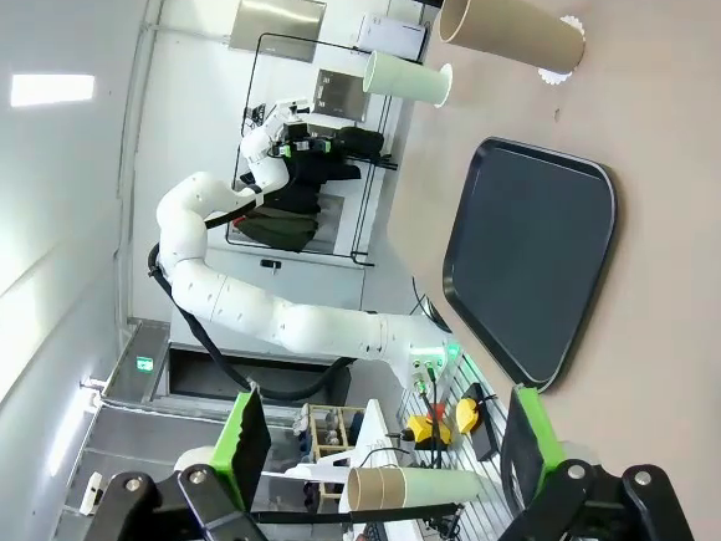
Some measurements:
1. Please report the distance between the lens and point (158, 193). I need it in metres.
3.977 metres or so.
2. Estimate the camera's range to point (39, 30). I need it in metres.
About 1.700 metres from the camera.
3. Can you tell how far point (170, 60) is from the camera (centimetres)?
357.1 centimetres.
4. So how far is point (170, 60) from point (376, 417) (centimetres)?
Roughly 372.6 centimetres in a straight line.
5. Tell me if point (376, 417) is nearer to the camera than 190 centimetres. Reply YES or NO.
YES.
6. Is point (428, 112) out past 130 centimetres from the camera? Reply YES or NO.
NO.
